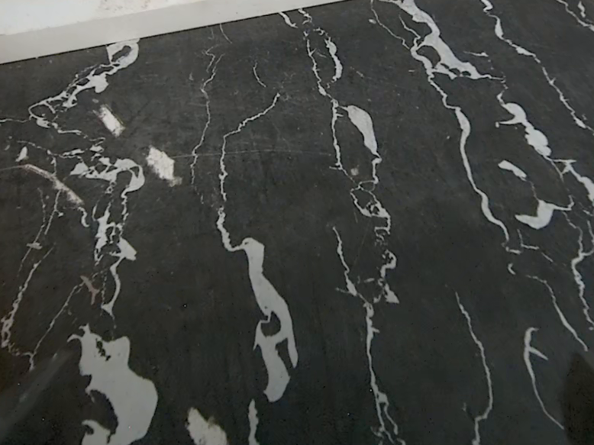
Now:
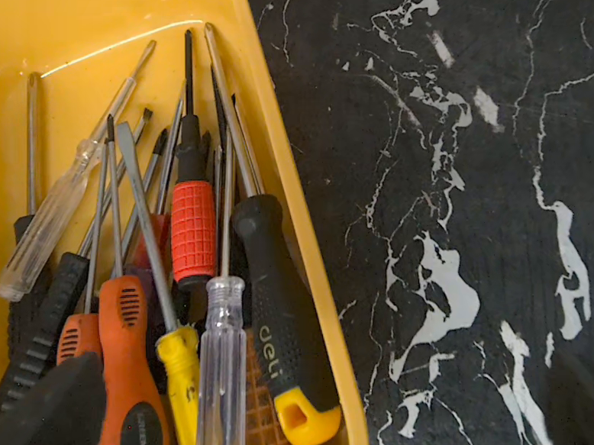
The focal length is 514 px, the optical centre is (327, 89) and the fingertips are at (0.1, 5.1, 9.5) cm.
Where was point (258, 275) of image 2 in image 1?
out of view
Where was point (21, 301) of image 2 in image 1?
out of view
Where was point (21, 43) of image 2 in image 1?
out of view
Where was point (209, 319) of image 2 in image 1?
out of view
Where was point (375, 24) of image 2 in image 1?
[32, 113]
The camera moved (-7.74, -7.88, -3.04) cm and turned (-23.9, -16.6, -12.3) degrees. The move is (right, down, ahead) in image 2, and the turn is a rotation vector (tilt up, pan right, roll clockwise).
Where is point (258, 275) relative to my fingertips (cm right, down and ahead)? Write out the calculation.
In image 1: out of view, so can't triangulate
Estimated depth ≈ 20.3 cm
Right of the camera ≈ -2.7 cm
Down from the camera ≈ 6.9 cm
Offset = (right, down, depth) - fingertips = (-2.7, 6.9, 20.3) - (0.1, 5.1, 9.5) = (-2.8, 1.8, 10.8) cm
Between the fingers? no
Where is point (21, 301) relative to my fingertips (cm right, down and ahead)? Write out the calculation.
In image 1: out of view, so can't triangulate
Estimated depth ≈ 23.5 cm
Right of the camera ≈ -14.0 cm
Down from the camera ≈ 9.1 cm
Offset = (right, down, depth) - fingertips = (-14.0, 9.1, 23.5) - (0.1, 5.1, 9.5) = (-14.1, 4.0, 14.0) cm
Between the fingers? no
